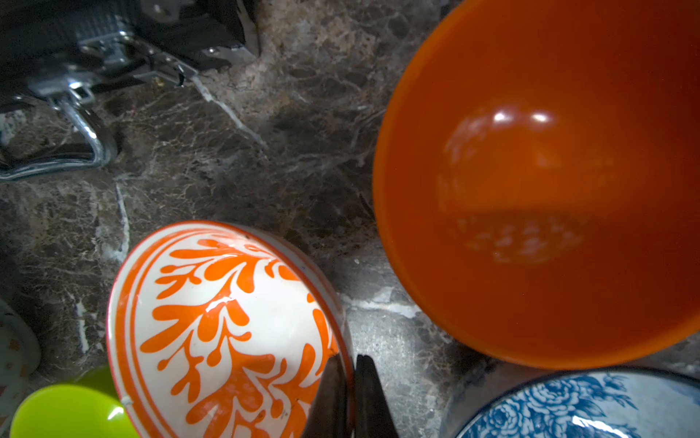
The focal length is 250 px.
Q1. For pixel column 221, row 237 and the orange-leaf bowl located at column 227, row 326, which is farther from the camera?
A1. The orange-leaf bowl located at column 227, row 326.

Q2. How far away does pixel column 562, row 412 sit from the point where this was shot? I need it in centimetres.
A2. 12.9 centimetres.

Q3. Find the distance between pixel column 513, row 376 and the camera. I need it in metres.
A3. 0.090 metres.

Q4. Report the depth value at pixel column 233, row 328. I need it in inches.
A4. 5.0 inches.

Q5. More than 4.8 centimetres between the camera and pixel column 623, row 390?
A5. Yes.

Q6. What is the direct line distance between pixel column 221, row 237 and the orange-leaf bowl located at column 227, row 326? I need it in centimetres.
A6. 5.1 centimetres.

